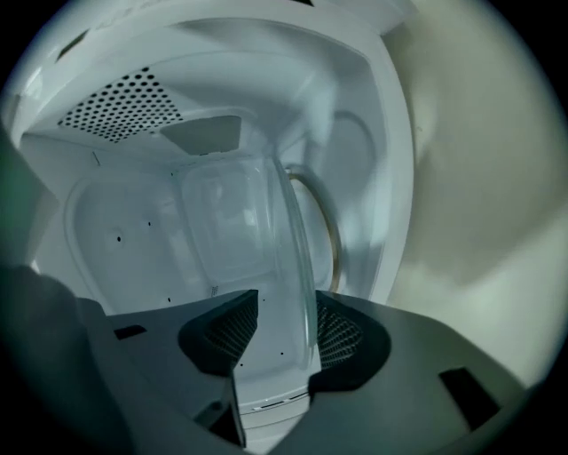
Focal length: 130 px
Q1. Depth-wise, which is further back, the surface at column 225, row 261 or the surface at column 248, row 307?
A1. the surface at column 225, row 261

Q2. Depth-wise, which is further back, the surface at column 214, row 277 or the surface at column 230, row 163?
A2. the surface at column 214, row 277

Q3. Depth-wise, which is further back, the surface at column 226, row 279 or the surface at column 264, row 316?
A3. the surface at column 226, row 279

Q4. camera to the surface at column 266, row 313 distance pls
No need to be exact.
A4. 246 millimeters

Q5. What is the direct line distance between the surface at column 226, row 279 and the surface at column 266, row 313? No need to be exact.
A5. 131 millimeters

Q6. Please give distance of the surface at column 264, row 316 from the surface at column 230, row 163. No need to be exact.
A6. 303 millimeters

